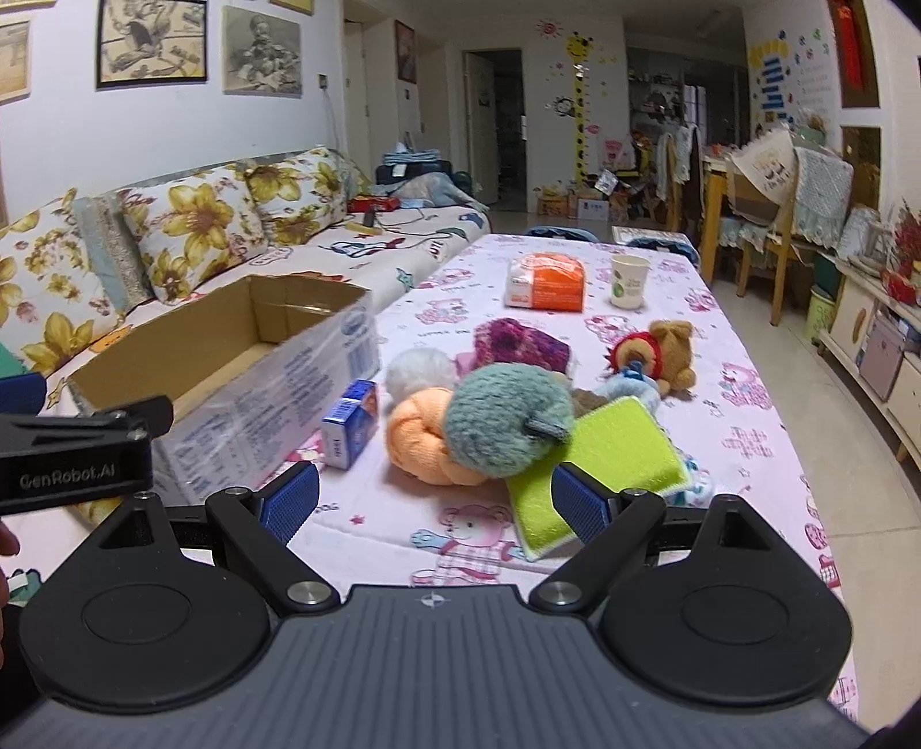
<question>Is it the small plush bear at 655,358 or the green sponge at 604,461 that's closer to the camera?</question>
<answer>the green sponge</answer>
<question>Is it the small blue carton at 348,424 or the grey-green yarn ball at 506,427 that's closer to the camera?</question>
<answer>the grey-green yarn ball</answer>
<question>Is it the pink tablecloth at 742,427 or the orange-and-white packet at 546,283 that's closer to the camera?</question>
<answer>the pink tablecloth</answer>
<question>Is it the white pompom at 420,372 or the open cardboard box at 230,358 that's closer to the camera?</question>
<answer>the white pompom</answer>
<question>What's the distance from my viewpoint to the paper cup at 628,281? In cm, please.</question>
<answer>60.6 centimeters</answer>
